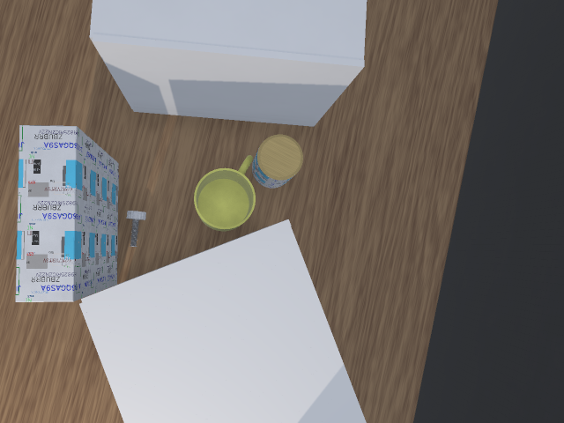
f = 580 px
(1) 70 cm: is the mug at column 225, row 197 farther than that from the camera? Yes or no?
Solution: yes
(2) how far is the bolt at column 135, row 225 from the can at column 277, row 160 in real life
Solution: The distance is about 24.9 cm.
(3) Between the mug at column 225, row 197 and the spot at column 161, row 98, how far is it?
Solution: Somewhere around 19.0 cm.
(4) Depth of the can at column 277, row 160 from the viewer?
Solution: Roughly 82.7 cm.
(5) For this image, determine the depth of the box at column 64, row 215.
Solution: Maybe 62.8 cm.
(6) how far away is the box at column 64, row 215 from the spot at column 459, row 15
Solution: ~74.1 cm
(7) The bolt at column 135, row 225 vs the spot at column 330, row 0, which is nearer the lens?
Solution: The spot at column 330, row 0, by the look of it.
(8) Compute the norm of the vector from the spot at column 270, row 285 to the spot at column 174, row 375.
Solution: Somewhere around 13.8 cm.
